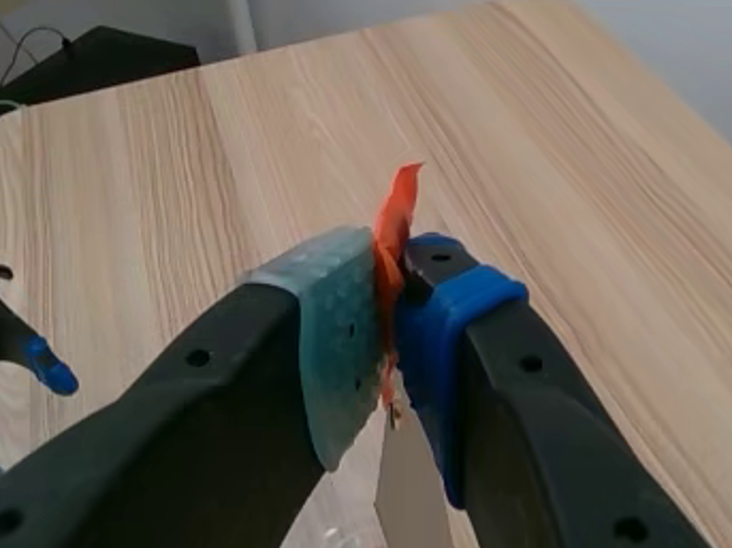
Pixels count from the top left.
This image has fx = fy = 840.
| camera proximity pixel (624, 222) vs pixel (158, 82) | Pixel (624, 222). |
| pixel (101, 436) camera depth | 0.078 metres. |
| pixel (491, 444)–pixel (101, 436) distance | 0.039 metres. |
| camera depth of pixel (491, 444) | 0.089 metres. |
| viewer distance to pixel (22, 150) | 0.770 metres. |
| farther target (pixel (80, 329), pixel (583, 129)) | Pixel (583, 129). |
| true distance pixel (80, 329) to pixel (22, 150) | 0.241 metres. |
